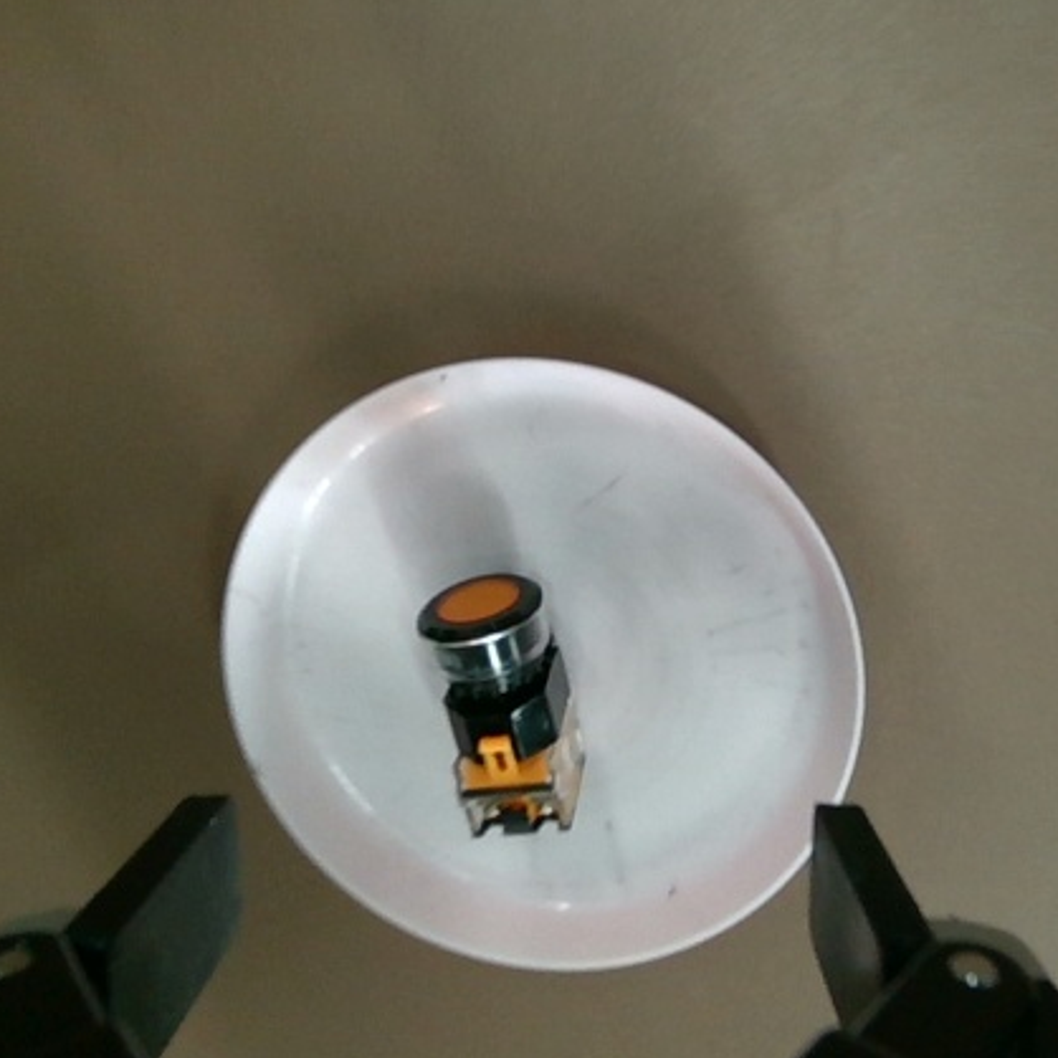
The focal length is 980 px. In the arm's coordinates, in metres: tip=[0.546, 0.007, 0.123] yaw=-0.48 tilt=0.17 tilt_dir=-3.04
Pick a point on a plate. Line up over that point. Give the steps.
Plate: pixel (702, 616)
Going straight down, the gripper lands at: (617, 585)
Offset right in the picture ≈ 0.024 m
Offset up in the picture ≈ -0.008 m
Picture right, in the arm's axes = (cos(yaw), sin(yaw)) = (cos(-0.48), sin(-0.48)) = (0.887, -0.462)
Picture up, in the arm's axes = (-sin(yaw), cos(yaw)) = (0.462, 0.887)
Move = offset right × picture right + offset up × picture up = 0.024 × (0.887, -0.462) + (-0.008) × (0.462, 0.887) = (0.018, -0.018) m
Target = tip + move = (0.546, 0.007) + (0.018, -0.018) = (0.564, -0.011) m
Distance to move = √(0.018² + (-0.018)²) = 0.025 m
Lined up before the move (within 0.02 m)? 0.025 ≥ 0.02, so no
